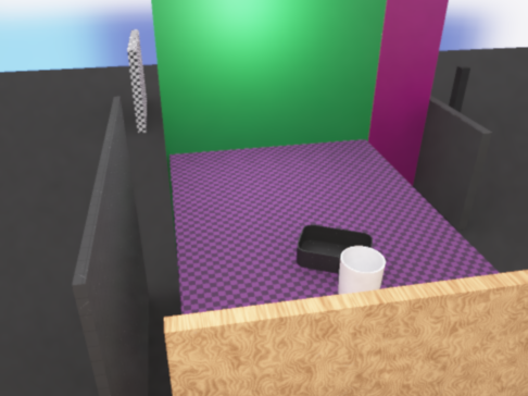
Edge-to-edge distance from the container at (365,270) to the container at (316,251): 1 cm
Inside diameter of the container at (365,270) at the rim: 9 cm
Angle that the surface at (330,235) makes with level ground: 90°
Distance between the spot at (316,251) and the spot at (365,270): 15 cm
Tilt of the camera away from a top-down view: 60°
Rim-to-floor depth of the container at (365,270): 9 cm
